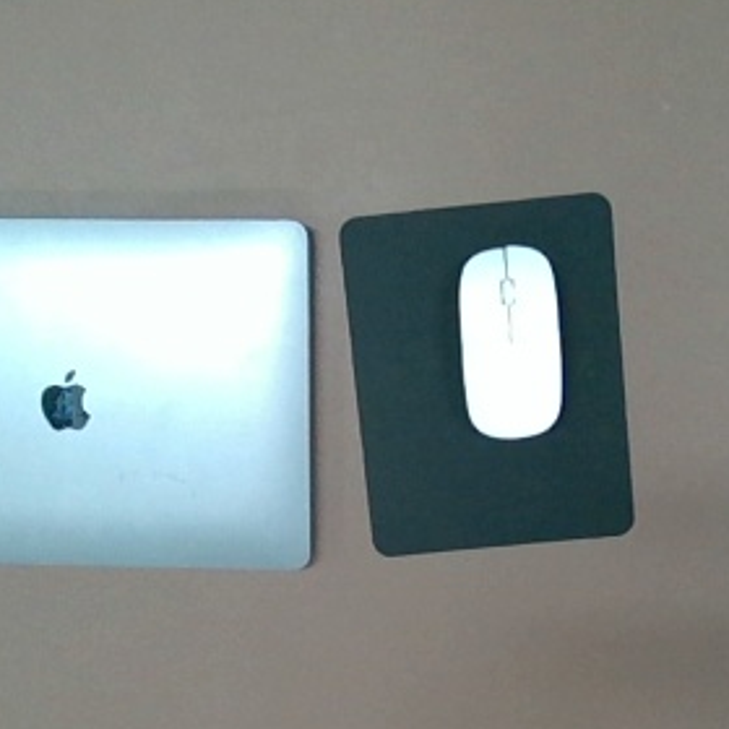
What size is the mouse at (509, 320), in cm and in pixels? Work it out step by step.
Real size ~ 11.4 cm
Endpoints: (506, 245), (515, 438)
Size in pixels = sqrt((515 - 506)**2 + (438 - 245)**2) = 193 px
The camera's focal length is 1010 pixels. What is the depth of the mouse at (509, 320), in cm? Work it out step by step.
Depth = focal length * real size / size in pixels = 1010 * 11.4 / 193 = 59.7 cm
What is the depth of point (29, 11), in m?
0.594
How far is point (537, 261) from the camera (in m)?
0.598
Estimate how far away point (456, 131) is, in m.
0.601
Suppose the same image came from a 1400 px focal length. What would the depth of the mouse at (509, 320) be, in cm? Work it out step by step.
Depth = focal length * real size / size in pixels = 1400 * 11.4 / 193 = 82.7 cm
